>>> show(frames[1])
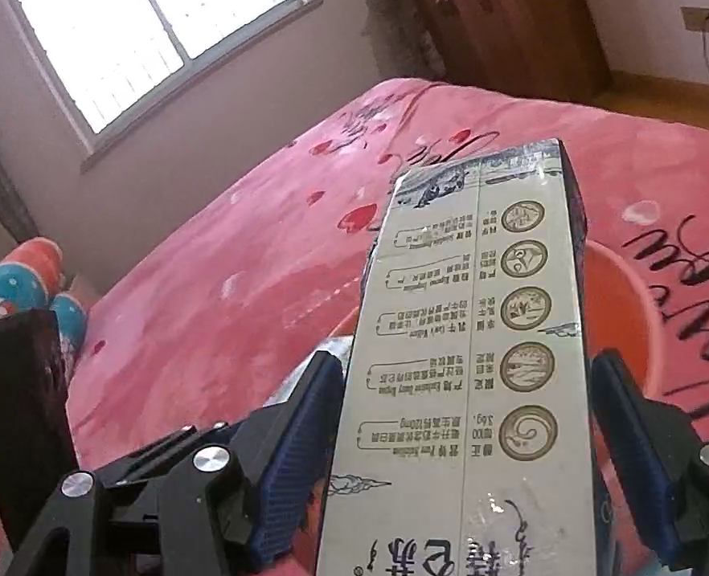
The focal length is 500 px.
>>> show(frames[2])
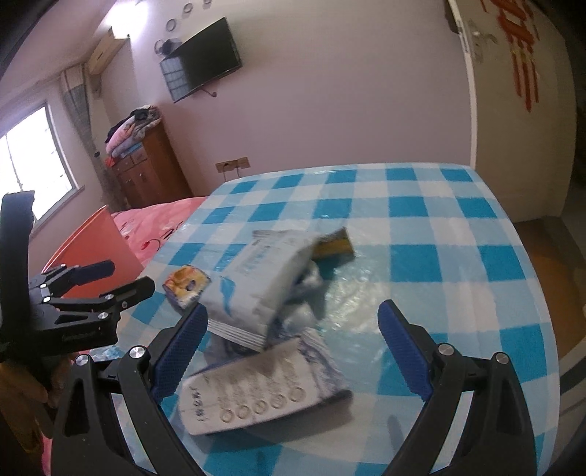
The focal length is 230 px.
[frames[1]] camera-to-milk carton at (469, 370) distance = 9.8 centimetres
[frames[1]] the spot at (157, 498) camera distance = 7.9 centimetres
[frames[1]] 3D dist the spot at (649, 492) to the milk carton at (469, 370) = 4.4 centimetres
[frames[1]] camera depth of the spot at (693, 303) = 42.3 centimetres
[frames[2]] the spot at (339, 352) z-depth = 17.3 centimetres
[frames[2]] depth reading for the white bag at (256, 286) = 18.6 centimetres
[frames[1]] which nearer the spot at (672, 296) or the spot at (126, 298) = The spot at (672, 296)
